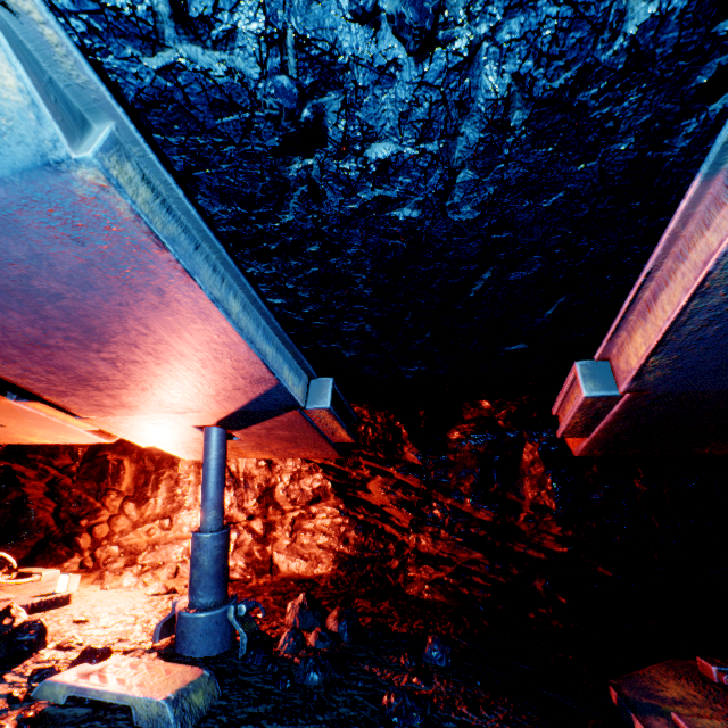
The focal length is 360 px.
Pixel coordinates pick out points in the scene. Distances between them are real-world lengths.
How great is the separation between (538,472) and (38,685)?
13.9ft

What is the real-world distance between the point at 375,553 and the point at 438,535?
778 millimetres

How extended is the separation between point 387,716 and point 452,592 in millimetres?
2033

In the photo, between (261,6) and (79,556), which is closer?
(261,6)

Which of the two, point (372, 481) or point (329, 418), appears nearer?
point (329, 418)

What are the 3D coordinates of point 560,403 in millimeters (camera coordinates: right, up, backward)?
(1263, -253, -2344)

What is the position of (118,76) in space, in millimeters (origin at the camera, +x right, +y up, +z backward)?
(-705, 826, -1047)

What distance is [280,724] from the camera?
5.64ft

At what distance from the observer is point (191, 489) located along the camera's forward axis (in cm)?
500

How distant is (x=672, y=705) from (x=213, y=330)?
3.09 meters

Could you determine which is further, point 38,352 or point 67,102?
point 38,352

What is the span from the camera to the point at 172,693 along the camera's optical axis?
67.3 inches

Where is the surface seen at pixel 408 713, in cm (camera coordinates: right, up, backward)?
(22, -171, -178)

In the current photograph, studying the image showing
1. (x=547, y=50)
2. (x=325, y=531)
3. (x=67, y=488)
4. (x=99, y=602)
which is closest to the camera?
(x=547, y=50)

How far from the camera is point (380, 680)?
2.11 m

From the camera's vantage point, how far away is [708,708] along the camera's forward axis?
195cm

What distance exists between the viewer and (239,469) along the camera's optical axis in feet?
16.1

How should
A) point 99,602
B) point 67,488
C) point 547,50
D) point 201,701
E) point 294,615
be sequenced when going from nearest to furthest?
point 547,50 → point 201,701 → point 294,615 → point 99,602 → point 67,488

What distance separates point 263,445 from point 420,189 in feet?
7.50

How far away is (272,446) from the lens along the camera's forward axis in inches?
115

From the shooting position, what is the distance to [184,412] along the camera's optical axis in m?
2.38

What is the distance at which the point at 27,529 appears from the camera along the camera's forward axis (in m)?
5.61

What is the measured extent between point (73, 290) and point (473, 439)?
3907 mm
